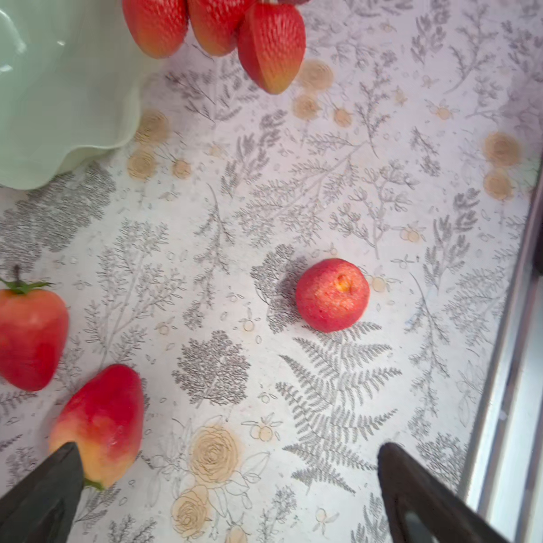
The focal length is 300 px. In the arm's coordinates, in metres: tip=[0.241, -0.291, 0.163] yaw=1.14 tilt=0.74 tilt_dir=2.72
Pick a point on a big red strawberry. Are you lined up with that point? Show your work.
Big red strawberry: at (273, 25)
Where the gripper would land if lowered straight down: (233, 405)
Gap right in the image ~ 0.018 m
Gap up in the image ~ 0.162 m
Image right, in the arm's axes = (cos(yaw), sin(yaw)) = (cos(1.14), sin(1.14)) = (0.418, 0.909)
Image up, in the arm's axes = (-sin(yaw), cos(yaw)) = (-0.909, 0.418)
Move = gap right * image right + gap up * image up = 0.018 * (0.418, 0.909) + 0.162 * (-0.909, 0.418) = (-0.140, 0.084) m
Goal = tip + move = (0.241, -0.291) + (-0.140, 0.084) = (0.101, -0.207) m
Length of the move = sqrt((-0.140)**2 + 0.084**2) = 0.163 m
Lined up (within 0.02 m)? 0.163 >= 0.02, so no
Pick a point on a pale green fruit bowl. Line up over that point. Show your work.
Pale green fruit bowl: at (11, 82)
Where the gripper would land if lowered straight down: (233, 405)
Gap right in the image ~ -0.214 m
Gap up in the image ~ 0.277 m
Image right, in the arm's axes = (cos(yaw), sin(yaw)) = (cos(1.14), sin(1.14)) = (0.418, 0.909)
Image up, in the arm's axes = (-sin(yaw), cos(yaw)) = (-0.909, 0.418)
Move = gap right * image right + gap up * image up = -0.214 * (0.418, 0.909) + 0.277 * (-0.909, 0.418) = (-0.341, -0.079) m
Goal = tip + move = (0.241, -0.291) + (-0.341, -0.079) = (-0.100, -0.370) m
Length of the move = sqrt((-0.341)**2 + (-0.079)**2) = 0.350 m
Lined up before moving (within 0.02 m)? 0.350 >= 0.02, so no
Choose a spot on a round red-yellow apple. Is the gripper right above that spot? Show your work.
Round red-yellow apple: at (333, 285)
Where the gripper would land if lowered straight down: (233, 405)
Gap right in the image ~ 0.073 m
Gap up in the image ~ 0.080 m
Image right, in the arm's axes = (cos(yaw), sin(yaw)) = (cos(1.14), sin(1.14)) = (0.418, 0.909)
Image up, in the arm's axes = (-sin(yaw), cos(yaw)) = (-0.909, 0.418)
Move = gap right * image right + gap up * image up = 0.073 * (0.418, 0.909) + 0.080 * (-0.909, 0.418) = (-0.042, 0.100) m
Goal = tip + move = (0.241, -0.291) + (-0.042, 0.100) = (0.199, -0.191) m
Length of the move = sqrt((-0.042)**2 + 0.100**2) = 0.108 m
Lined up (within 0.02 m)? 0.108 >= 0.02, so no
